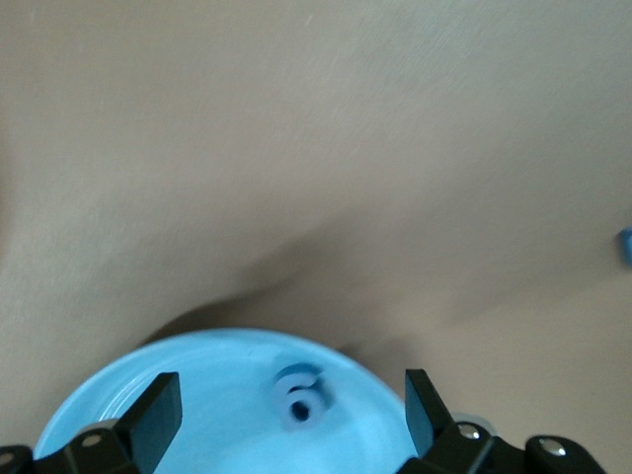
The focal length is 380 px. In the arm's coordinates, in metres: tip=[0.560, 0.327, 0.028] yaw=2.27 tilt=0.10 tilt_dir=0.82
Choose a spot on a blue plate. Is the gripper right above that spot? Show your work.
Blue plate: pixel (233, 432)
Spot straight below the gripper: (295, 349)
Gap right in the picture ≈ -0.034 m
Gap up in the picture ≈ -0.050 m
Picture right, in the arm's axes = (cos(yaw), sin(yaw)) = (cos(2.27), sin(2.27)) = (-0.644, 0.765)
Picture up, in the arm's axes = (-sin(yaw), cos(yaw)) = (-0.765, -0.644)
Move = gap right × picture right + gap up × picture up = -0.034 × (-0.644, 0.765) + (-0.050) × (-0.765, -0.644) = (0.060, 0.006) m
Target = tip + move = (0.560, 0.327) + (0.060, 0.006) = (0.620, 0.333) m
Length of the move = √(0.060² + 0.006²) = 0.060 m
Lined up (within 0.02 m)? 0.060 ≥ 0.02, so no
